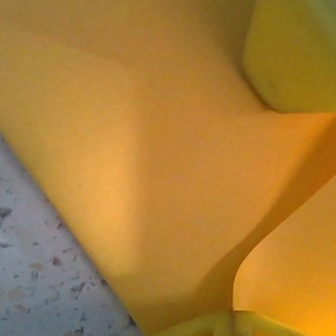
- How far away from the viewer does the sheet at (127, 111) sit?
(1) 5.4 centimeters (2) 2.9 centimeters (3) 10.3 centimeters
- (3)
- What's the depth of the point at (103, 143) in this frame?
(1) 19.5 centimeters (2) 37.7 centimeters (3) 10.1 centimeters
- (3)
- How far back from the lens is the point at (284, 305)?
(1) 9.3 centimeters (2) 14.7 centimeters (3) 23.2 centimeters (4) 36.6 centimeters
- (1)
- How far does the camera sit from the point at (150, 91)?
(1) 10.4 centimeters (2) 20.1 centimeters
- (1)
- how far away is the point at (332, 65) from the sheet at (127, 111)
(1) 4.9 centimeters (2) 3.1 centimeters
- (1)
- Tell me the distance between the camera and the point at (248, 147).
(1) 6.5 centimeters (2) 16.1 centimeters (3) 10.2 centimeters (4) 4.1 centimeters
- (3)
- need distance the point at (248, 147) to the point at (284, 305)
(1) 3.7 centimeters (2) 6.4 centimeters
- (1)
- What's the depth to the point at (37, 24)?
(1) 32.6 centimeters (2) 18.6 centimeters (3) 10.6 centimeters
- (3)
